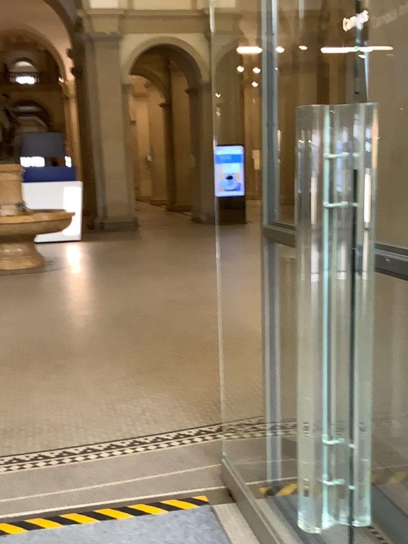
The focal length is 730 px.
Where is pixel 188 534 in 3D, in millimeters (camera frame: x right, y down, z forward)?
(-62, 1017, 2743)

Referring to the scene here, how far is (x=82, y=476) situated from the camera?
131 inches

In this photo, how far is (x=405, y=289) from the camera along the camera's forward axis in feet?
8.75

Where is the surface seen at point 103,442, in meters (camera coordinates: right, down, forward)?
(-0.53, 0.89, 3.72)

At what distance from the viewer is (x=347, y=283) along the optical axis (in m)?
2.00

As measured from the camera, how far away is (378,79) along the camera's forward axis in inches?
109

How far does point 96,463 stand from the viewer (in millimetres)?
3474

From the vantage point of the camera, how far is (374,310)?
271 cm

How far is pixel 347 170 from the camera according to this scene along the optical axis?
188 cm

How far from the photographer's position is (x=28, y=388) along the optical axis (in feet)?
15.3

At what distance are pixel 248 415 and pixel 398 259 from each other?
2.34 metres

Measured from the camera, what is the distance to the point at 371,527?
8.85 ft

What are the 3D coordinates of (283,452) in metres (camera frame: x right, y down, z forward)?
(0.37, 0.85, 3.38)
